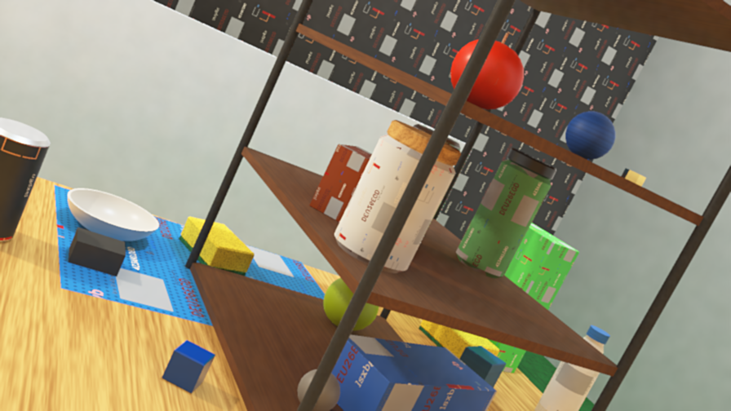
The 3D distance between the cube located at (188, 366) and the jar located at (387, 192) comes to 245 millimeters.
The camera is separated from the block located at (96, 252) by 863 millimeters.
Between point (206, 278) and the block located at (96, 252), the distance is 155 millimeters.
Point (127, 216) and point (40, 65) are 416 millimeters apart.
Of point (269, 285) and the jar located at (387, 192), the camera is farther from point (269, 285).
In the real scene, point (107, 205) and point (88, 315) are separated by 309 millimeters, point to point.
